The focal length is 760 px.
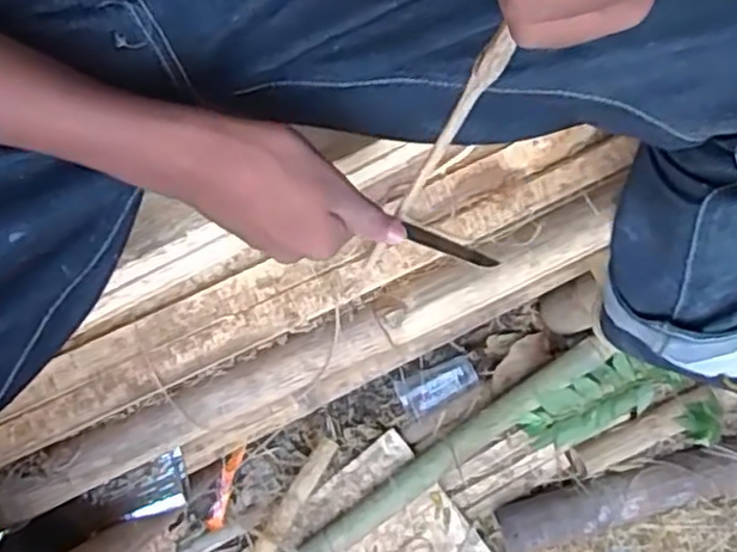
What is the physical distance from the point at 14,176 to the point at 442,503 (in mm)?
1017

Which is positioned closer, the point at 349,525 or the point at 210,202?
the point at 210,202

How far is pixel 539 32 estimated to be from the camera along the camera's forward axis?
0.23m

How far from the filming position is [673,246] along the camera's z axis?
52.7 centimetres

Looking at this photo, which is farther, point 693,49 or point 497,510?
point 497,510

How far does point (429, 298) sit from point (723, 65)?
288 mm

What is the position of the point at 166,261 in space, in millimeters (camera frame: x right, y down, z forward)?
(-132, -10, 503)

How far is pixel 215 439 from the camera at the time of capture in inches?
32.92

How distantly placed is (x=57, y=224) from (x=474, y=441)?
926 millimetres

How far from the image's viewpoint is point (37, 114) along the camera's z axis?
349mm

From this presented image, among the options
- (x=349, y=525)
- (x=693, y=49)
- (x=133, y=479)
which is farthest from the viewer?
(x=349, y=525)

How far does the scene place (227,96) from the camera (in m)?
0.43

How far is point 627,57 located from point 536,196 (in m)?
0.24

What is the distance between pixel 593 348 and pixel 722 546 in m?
0.39

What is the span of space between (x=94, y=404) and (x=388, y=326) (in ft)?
0.74

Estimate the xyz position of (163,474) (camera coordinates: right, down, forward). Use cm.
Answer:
(-20.4, 19.8, 76.4)

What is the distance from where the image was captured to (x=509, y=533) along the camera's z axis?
1.19 meters

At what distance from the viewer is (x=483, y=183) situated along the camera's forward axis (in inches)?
23.96

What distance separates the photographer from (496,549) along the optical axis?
1250mm

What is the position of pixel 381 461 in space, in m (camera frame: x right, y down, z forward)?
(0.022, 0.304, 1.256)

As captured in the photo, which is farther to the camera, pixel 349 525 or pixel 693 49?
pixel 349 525

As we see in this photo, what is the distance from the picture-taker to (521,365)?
1.28 metres

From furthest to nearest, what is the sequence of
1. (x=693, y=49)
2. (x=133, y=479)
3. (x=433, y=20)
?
(x=133, y=479)
(x=433, y=20)
(x=693, y=49)
